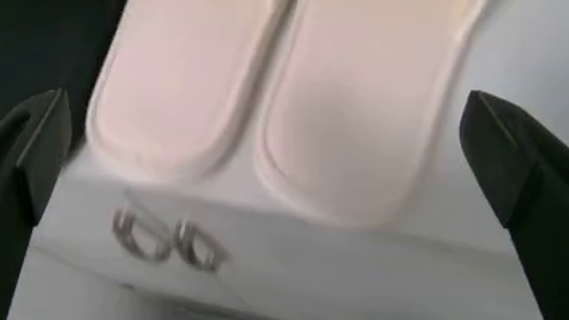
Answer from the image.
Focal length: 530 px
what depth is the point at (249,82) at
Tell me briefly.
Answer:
From the lens, the point at (249,82) is about 282mm away.
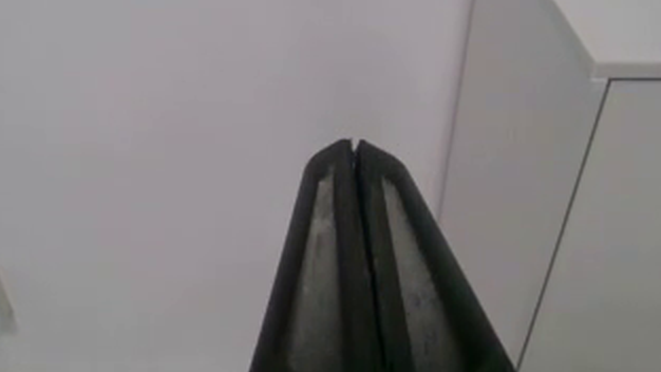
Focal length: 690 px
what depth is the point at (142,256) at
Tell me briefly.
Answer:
From the lens, the point at (142,256) is about 698mm away.
